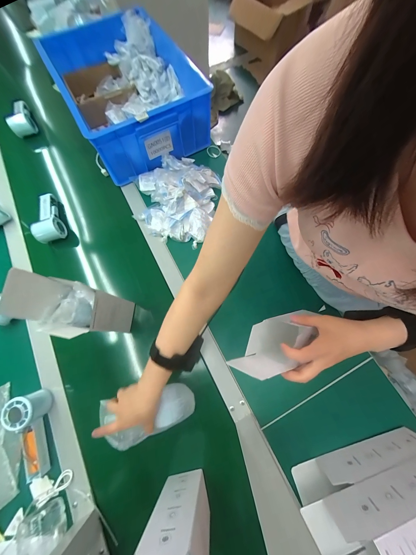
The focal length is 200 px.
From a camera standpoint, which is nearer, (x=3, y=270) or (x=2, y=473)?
(x=2, y=473)

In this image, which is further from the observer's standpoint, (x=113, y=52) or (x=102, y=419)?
(x=113, y=52)

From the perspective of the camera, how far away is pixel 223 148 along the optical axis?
5.657 ft

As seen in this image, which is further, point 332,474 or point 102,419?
point 102,419

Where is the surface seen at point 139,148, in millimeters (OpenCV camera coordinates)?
(-181, -344, 540)

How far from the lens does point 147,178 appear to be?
1.943 ft

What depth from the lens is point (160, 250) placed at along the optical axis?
1.868 ft

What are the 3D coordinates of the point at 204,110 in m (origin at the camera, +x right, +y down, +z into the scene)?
(-0.007, -0.463, 0.562)

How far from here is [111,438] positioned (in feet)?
1.29

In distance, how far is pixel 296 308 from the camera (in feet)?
1.65

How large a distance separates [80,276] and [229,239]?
127.8 centimetres

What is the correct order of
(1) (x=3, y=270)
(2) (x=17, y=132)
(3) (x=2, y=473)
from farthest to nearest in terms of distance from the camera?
1. (2) (x=17, y=132)
2. (1) (x=3, y=270)
3. (3) (x=2, y=473)

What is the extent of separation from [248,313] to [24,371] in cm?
64.1

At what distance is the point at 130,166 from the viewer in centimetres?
57.3

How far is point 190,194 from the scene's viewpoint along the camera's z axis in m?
0.55

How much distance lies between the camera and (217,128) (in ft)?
5.96

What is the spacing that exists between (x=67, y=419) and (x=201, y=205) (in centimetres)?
60.0

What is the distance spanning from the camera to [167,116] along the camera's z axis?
1.680ft

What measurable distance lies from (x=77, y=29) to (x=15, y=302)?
33.06 inches

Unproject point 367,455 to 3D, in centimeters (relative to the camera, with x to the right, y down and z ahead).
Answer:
(29.9, 33.2, 37.4)

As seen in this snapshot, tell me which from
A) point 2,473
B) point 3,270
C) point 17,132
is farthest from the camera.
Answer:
point 17,132

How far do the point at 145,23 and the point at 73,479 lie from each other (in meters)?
1.18

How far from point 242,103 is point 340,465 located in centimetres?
258.8
